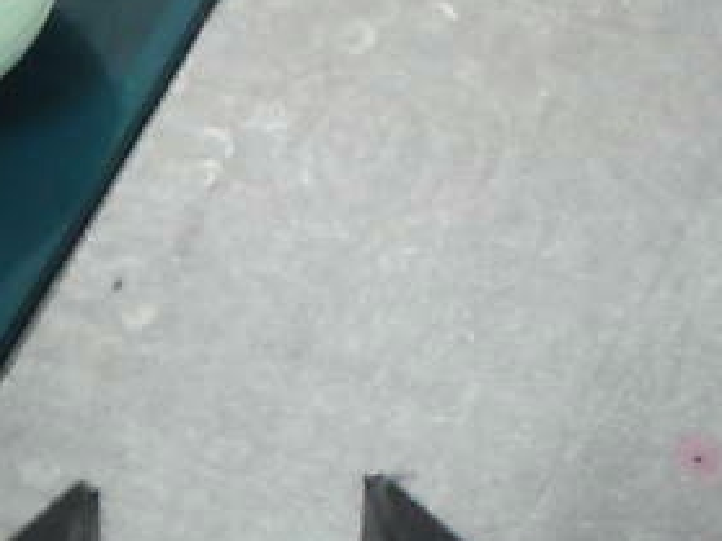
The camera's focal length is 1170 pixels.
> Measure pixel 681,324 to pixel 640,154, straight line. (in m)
~0.058 meters
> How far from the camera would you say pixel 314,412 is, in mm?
That's 304 millimeters.
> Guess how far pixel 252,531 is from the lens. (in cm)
About 28.6 centimeters from the camera.
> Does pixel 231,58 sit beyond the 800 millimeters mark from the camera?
No
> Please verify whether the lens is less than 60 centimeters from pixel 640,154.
Yes
